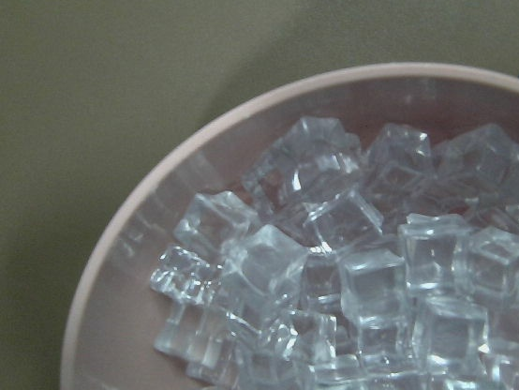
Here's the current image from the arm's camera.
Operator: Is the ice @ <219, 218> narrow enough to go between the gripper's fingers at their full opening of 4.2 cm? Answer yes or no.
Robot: Yes.
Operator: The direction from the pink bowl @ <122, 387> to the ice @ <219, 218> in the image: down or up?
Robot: Up.
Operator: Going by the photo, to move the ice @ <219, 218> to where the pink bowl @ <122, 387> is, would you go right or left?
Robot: Left.
